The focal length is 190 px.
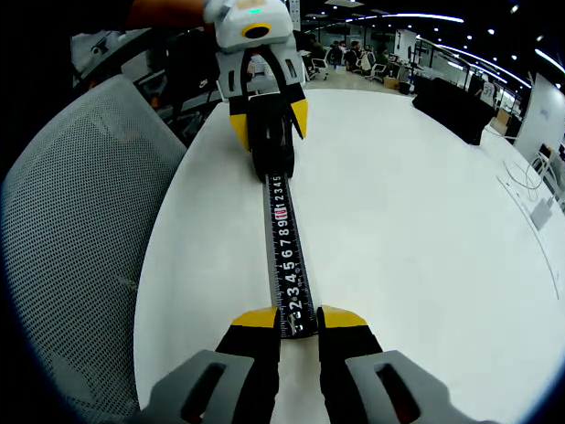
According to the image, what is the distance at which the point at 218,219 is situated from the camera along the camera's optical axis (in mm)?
187

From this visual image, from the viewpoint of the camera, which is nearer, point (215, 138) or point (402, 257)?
point (402, 257)

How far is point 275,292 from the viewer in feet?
0.437

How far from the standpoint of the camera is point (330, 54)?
11.341 feet

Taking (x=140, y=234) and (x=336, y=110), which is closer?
(x=140, y=234)

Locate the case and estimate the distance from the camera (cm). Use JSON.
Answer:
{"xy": [267, 135], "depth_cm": 17.6}

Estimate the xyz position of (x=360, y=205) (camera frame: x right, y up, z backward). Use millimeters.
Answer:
(78, 7, -184)

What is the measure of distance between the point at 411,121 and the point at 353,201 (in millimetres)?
330

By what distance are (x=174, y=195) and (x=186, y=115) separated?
1420 millimetres

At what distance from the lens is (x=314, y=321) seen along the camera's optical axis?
0.354 feet

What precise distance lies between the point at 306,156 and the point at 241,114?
99 mm

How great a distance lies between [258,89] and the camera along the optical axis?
85.7cm

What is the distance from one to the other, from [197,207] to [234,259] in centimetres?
8.3

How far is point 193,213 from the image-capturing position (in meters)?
0.197

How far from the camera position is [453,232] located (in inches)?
5.83

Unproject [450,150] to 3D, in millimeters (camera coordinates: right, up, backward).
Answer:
(320, 123, -256)

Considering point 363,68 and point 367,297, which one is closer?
point 367,297

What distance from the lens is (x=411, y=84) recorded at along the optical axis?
2947 mm

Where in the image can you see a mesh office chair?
[76, 239]
